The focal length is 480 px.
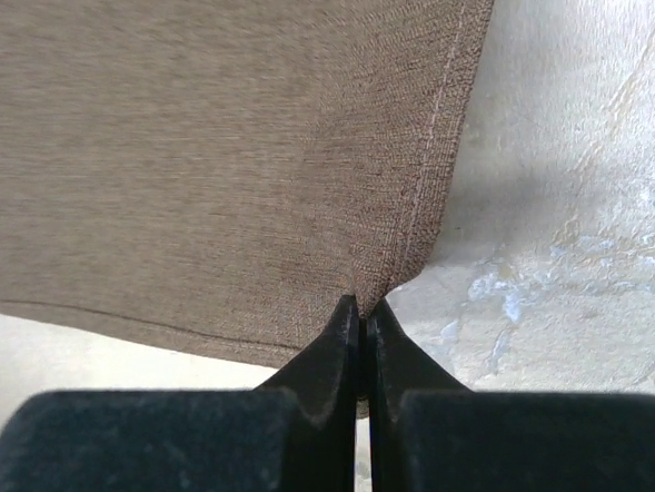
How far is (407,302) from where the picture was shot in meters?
0.183

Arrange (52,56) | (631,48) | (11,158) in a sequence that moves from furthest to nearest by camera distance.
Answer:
(11,158), (52,56), (631,48)

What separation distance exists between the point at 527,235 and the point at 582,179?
0.025m

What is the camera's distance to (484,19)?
0.435 feet

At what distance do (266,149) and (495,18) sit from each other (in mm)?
86

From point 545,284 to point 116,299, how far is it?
19.0 centimetres

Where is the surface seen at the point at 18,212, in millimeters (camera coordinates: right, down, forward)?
(-141, -15, 232)

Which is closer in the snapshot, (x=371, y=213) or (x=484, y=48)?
(x=484, y=48)

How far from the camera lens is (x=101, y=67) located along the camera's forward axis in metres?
0.184

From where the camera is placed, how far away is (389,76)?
5.88 inches

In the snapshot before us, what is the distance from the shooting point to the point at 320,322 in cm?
19.7

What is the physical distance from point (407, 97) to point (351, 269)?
0.066 meters

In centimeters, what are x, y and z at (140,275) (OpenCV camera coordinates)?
(-8.3, 1.3, 22.3)

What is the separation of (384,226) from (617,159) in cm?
7.6

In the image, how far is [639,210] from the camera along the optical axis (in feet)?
0.464

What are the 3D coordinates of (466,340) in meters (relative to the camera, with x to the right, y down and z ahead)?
(0.054, 0.036, 0.182)

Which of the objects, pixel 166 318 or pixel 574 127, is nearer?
pixel 574 127

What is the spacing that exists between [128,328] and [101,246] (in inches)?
1.74

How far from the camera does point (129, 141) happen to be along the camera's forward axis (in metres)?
0.194

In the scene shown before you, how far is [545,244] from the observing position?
0.156 meters

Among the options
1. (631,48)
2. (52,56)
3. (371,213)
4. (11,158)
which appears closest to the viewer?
(631,48)

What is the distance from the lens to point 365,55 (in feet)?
0.492
